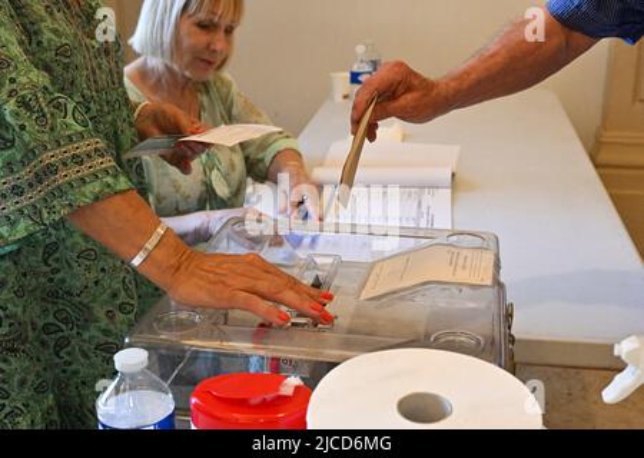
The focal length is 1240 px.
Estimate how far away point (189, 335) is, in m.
1.34
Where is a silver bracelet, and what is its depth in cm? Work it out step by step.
Pixel: (149, 245)
Endpoints: (133, 266), (165, 223)
Apparent size = √((165 − 133)² + (266 − 223)²) = 54 px
Physical size ≈ 5.8 cm
Depth = focal length × physical size / apparent size = 1240 × 5.8 / 54 = 133.2 cm
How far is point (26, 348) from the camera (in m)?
1.48
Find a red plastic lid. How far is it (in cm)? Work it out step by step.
Pixel: (248, 402)
Endpoints: (191, 402), (308, 404)
Apparent size = √((308 − 191)² + (404 − 402)²) = 117 px
Physical size ≈ 11.1 cm
Depth = focal length × physical size / apparent size = 1240 × 11.1 / 117 = 117.6 cm
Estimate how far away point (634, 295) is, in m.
1.73
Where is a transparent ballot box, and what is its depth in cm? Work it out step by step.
Pixel: (354, 317)
Endpoints: (128, 339), (503, 288)
Apparent size = √((503 − 128)² + (339 − 288)²) = 378 px
Physical size ≈ 41.6 cm
Depth = focal length × physical size / apparent size = 1240 × 41.6 / 378 = 136.5 cm
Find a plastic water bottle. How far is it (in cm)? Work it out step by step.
Pixel: (135, 397)
Endpoints: (123, 349), (143, 428)
Apparent size = √((143 − 123)² + (428 − 349)²) = 81 px
Physical size ≈ 8.1 cm
Depth = focal length × physical size / apparent size = 1240 × 8.1 / 81 = 124.0 cm
